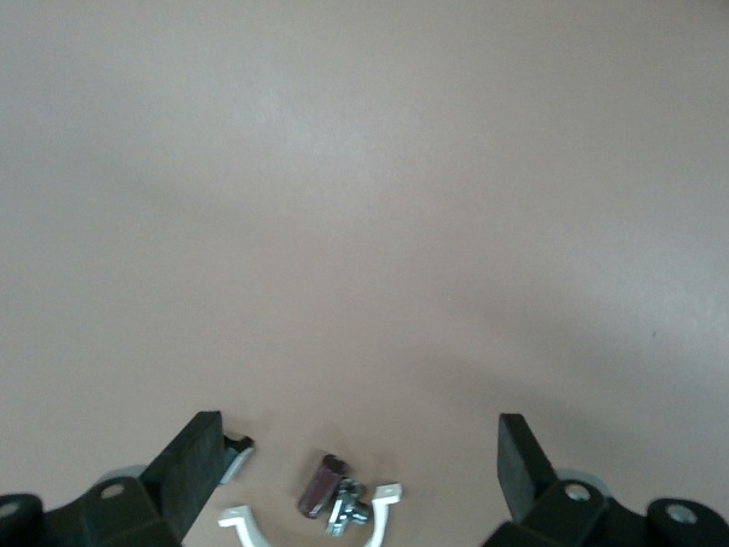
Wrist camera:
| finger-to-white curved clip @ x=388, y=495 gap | 14 inches. |
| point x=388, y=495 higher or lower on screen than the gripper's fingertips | Lower. |
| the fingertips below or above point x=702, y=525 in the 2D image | Above. |
